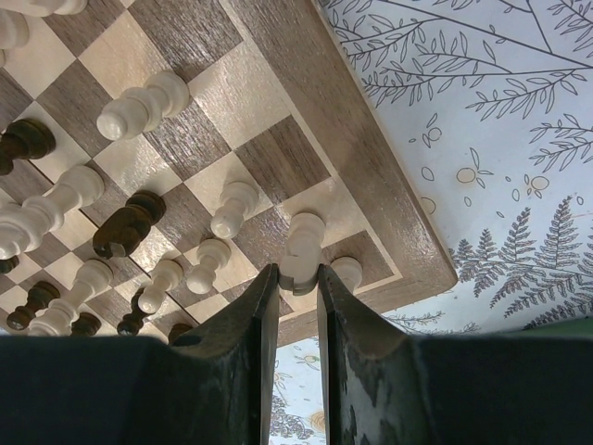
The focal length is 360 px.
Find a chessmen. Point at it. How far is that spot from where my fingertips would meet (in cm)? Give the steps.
Where the fingertips would meet: at (295, 273), depth: about 14.9 cm
Chessmen: at (120, 235), depth: about 14.4 cm
Forward = object depth - fingertip depth = 14.4 - 14.9 = -0.5 cm
Right of the fingertips: about -7.0 cm
Down from the fingertips: about -1.6 cm
Distance = sqrt(forward^2 + right^2 + down^2) = sqrt((-0.5)^2 + (-7.0)^2 + (-1.6)^2) = 7.2 cm
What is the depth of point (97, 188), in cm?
16.5
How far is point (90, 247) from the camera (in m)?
0.195
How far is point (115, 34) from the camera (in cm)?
13.2
